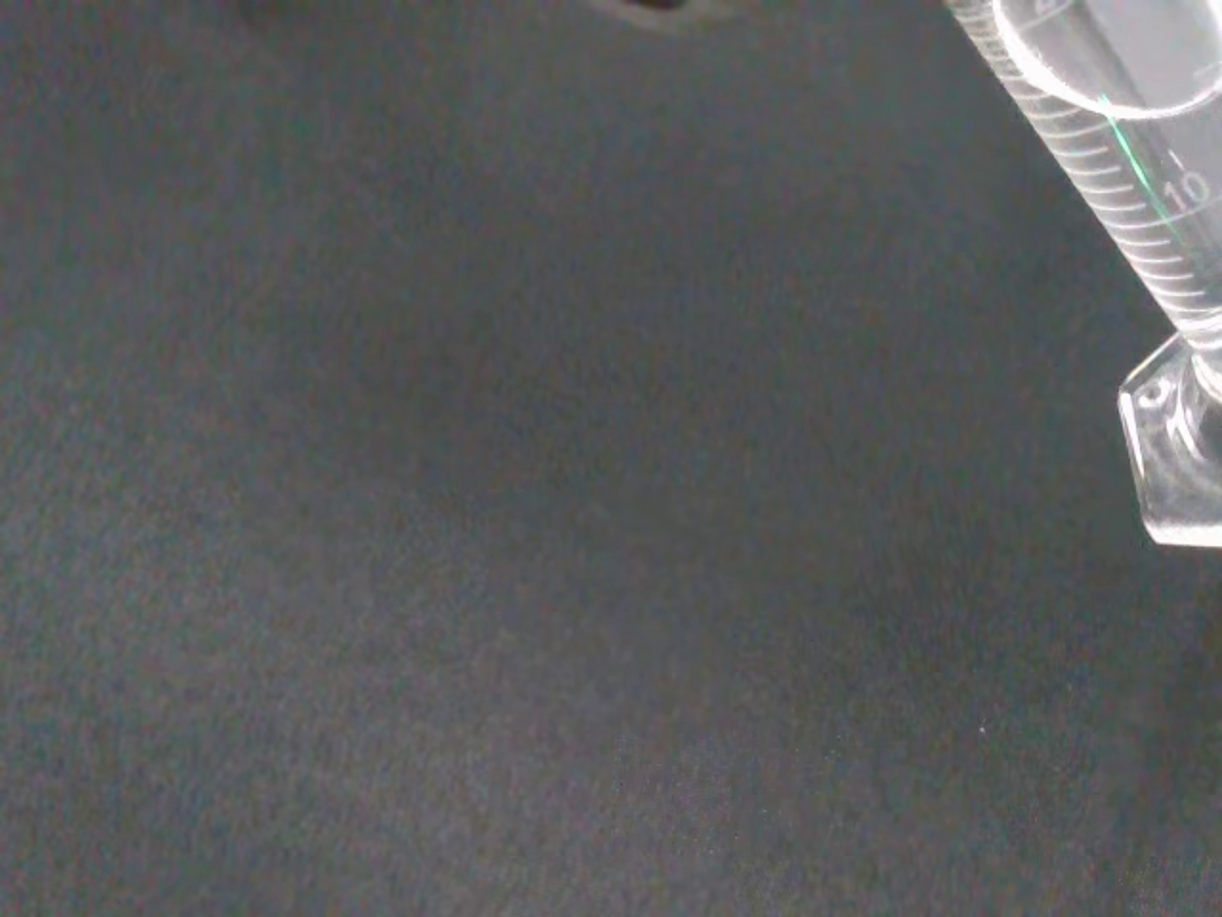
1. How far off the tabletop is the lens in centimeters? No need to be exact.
The camera is at 24 cm.
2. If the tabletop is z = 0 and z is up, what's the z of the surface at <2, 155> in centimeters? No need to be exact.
It's 0 cm up.
